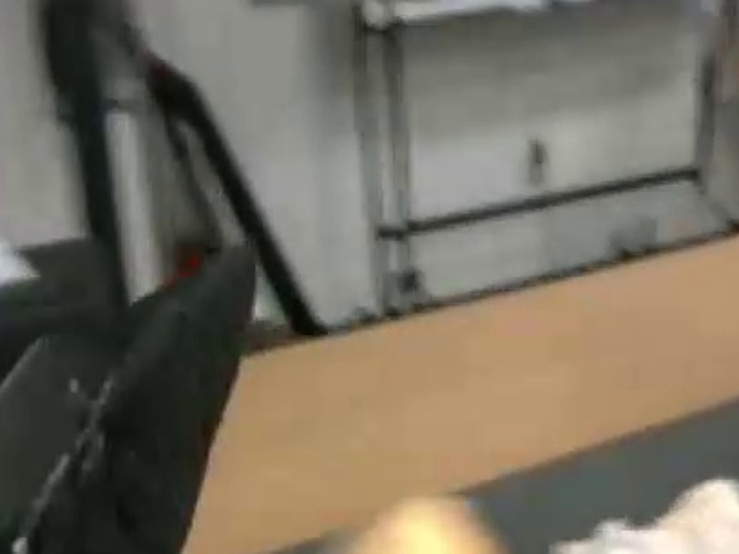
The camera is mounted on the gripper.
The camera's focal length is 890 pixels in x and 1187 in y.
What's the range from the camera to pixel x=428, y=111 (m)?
Close to 3.027 meters.
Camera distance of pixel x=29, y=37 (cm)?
It's roughly 92.2 centimeters from the lens.
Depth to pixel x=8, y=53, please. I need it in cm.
Somewhere near 83.2 centimeters.
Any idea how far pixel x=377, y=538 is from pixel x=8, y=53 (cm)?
I'd say 59.2 centimeters.
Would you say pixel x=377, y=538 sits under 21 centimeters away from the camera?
No
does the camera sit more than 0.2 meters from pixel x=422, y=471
Yes
